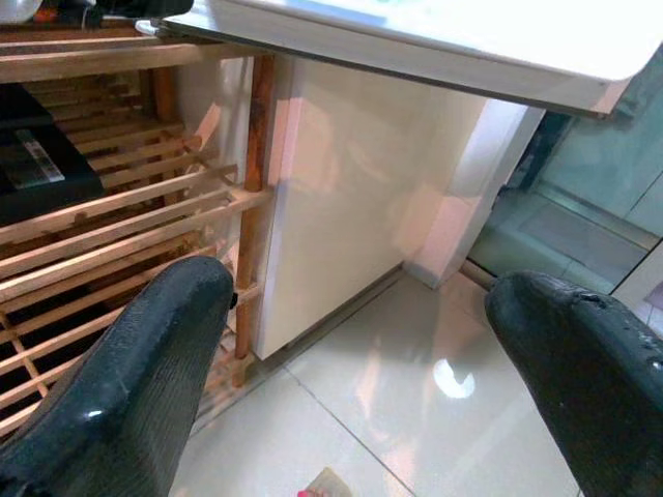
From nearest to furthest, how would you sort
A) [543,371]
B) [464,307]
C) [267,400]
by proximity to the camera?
1. [543,371]
2. [267,400]
3. [464,307]

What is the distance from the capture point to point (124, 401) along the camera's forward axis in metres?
0.06

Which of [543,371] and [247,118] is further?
[247,118]

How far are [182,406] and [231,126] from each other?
52.1 cm

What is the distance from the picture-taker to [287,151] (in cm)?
52.8

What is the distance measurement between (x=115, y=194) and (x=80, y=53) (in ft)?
0.89

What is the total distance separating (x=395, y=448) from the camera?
2.693ft

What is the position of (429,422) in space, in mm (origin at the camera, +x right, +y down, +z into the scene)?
(206, 365, 867)

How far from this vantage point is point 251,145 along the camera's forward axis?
0.53 metres

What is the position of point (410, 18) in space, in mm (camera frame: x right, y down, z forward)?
(53, -151, 274)

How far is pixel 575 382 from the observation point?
2.91 inches

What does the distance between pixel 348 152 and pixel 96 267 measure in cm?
35.8

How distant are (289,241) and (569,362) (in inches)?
22.94

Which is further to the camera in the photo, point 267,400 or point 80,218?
point 267,400

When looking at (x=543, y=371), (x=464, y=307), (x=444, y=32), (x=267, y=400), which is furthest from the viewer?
(x=464, y=307)

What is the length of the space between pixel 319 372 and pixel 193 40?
0.69m

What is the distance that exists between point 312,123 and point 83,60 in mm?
264

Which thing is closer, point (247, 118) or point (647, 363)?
point (647, 363)

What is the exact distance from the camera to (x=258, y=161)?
54.3 centimetres

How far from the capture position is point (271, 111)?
501 mm

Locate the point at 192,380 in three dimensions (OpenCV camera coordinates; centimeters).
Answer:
(-2.6, 2.5, 7.9)

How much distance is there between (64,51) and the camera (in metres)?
0.31

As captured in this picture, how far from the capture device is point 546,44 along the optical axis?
0.28 m
